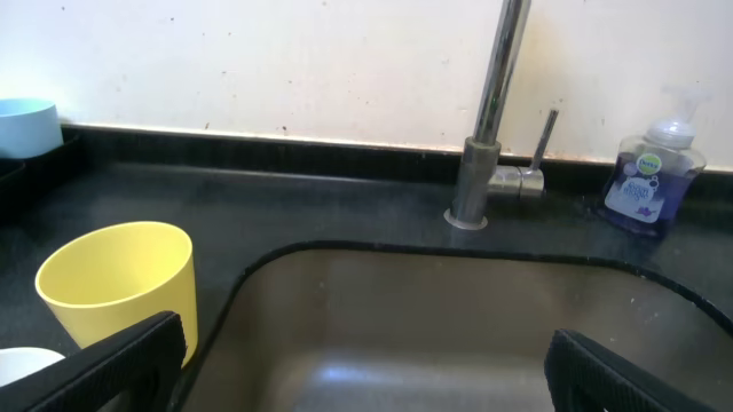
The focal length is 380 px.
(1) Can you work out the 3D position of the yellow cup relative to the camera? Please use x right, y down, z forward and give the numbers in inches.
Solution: (-6.4, 1.8, 9.6)
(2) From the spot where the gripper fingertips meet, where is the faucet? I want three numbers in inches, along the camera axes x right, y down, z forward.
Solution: (5.0, -2.7, 11.5)
